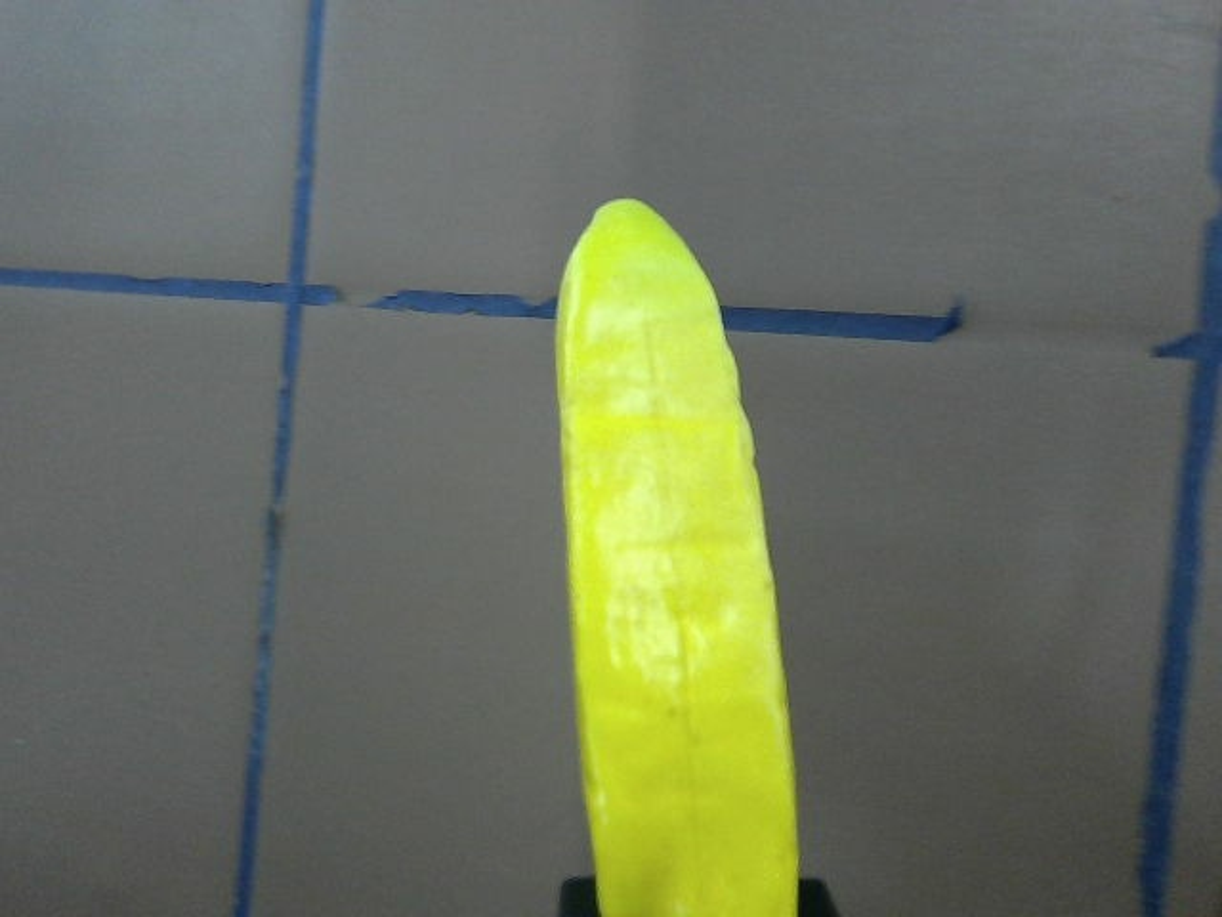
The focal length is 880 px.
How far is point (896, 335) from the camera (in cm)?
35.3
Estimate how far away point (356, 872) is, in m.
0.44
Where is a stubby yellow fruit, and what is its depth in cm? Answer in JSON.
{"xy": [680, 677], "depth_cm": 12.0}
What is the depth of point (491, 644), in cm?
41.4
